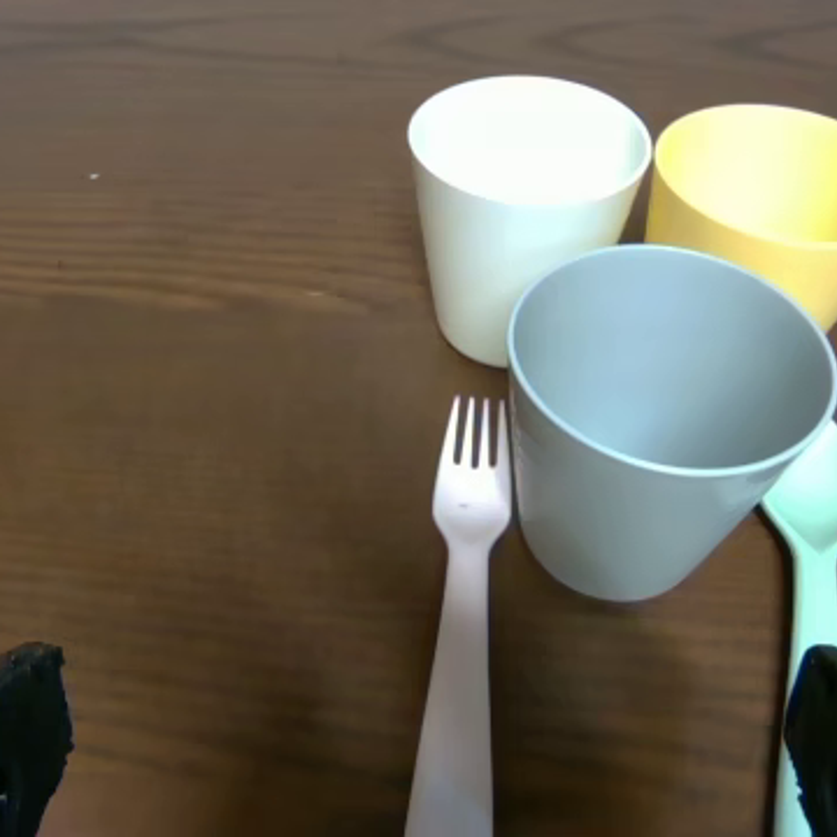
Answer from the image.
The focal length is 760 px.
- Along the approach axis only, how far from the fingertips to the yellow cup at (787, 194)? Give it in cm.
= 19.5
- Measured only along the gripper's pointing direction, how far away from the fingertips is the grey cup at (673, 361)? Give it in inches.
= 5.3
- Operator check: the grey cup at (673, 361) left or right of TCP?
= right
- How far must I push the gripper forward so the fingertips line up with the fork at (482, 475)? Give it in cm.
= 14.9
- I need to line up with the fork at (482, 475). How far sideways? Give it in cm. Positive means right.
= 2.2
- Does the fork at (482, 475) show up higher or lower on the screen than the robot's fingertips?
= higher
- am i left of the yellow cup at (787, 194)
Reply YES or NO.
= YES
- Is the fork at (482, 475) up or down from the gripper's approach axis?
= down
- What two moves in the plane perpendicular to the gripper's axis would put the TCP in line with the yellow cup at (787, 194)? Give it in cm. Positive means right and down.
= (12.7, -2.8)
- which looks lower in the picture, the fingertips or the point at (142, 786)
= the point at (142, 786)
